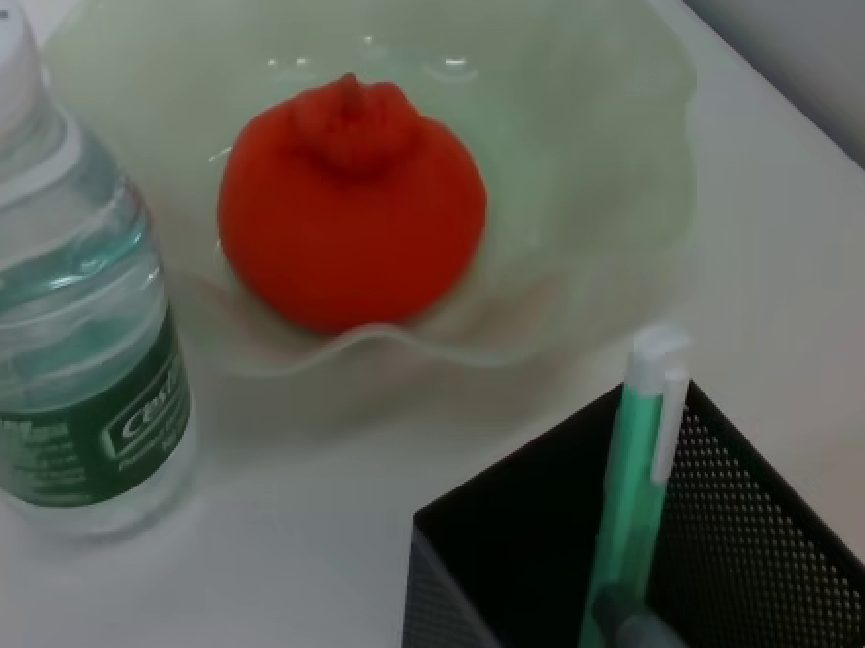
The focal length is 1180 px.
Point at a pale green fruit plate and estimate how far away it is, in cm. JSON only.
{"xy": [603, 59], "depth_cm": 43.6}
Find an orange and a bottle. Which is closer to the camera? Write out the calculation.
Orange: pixel (353, 226), depth ≈ 36.7 cm
Bottle: pixel (18, 277), depth ≈ 25.5 cm
Depths: 25.5 < 36.7
Answer: bottle
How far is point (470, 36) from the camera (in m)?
0.466
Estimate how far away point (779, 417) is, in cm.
38.9
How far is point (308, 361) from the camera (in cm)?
33.1
